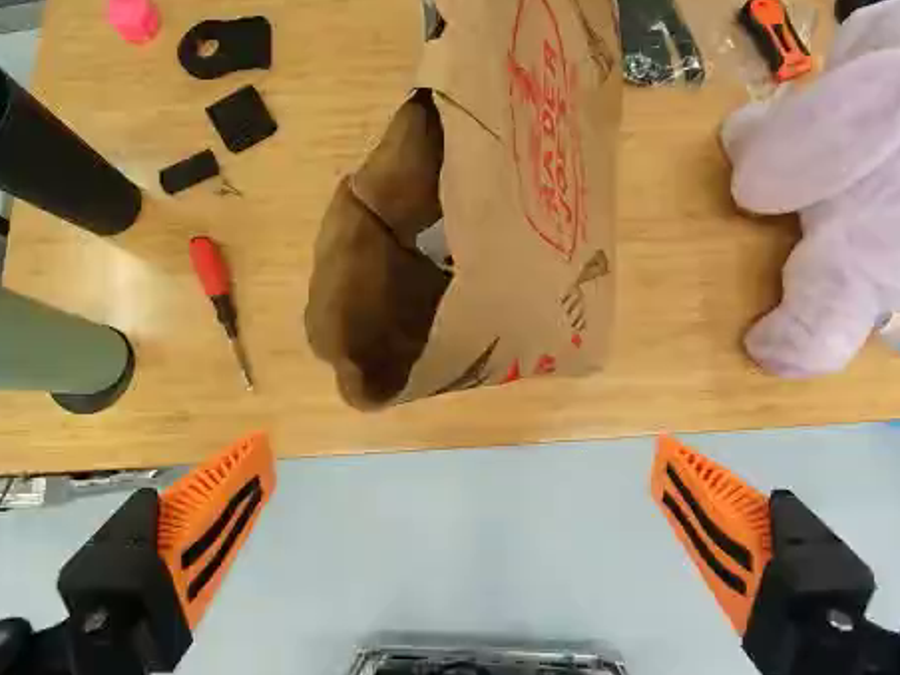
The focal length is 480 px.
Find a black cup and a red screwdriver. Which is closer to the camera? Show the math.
Black cup: at (28, 148), depth ≈ 38.6 cm
Red screwdriver: at (212, 277), depth ≈ 48.1 cm
Comparison: 38.6 < 48.1
Closer: black cup
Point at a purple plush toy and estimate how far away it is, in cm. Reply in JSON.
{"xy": [895, 178], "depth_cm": 36.8}
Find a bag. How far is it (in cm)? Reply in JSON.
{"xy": [542, 178], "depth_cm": 31.5}
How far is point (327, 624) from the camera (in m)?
1.085
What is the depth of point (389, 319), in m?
0.225
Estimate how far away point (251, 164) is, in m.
0.529
